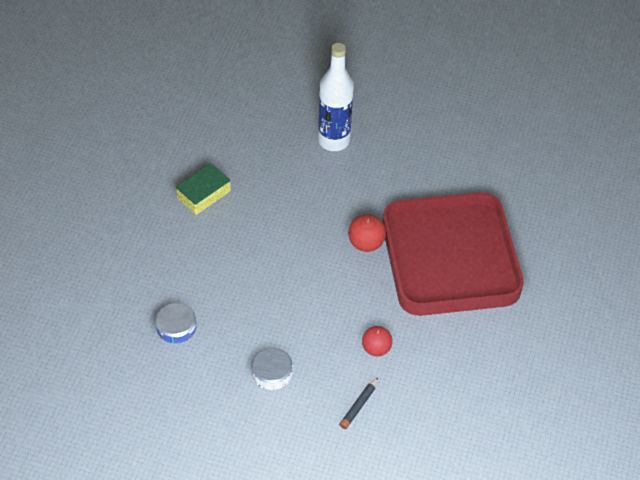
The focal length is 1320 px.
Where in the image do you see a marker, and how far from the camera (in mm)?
(358, 404), 2677 mm

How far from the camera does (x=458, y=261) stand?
9.570 ft

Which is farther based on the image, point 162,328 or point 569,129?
point 569,129

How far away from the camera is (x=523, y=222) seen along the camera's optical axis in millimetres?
2991

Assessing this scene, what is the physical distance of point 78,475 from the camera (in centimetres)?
258.7

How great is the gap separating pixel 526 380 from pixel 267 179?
0.762 m

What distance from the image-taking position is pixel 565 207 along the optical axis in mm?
3020

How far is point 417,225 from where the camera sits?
2.974 metres

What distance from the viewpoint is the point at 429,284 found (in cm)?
287.8

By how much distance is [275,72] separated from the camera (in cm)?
325.2

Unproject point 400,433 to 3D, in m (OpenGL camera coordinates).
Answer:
(0.162, -0.389, -2.660)

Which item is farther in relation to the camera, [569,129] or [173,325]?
[569,129]

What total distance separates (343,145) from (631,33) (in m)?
0.841

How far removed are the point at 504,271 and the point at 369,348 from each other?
381 mm

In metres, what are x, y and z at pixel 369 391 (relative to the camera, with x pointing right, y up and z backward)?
(0.101, -0.309, -2.696)

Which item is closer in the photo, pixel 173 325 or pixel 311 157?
pixel 173 325

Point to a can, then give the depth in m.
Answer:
[176, 323], 2.763 m

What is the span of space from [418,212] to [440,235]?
79 mm

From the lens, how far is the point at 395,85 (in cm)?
323.6
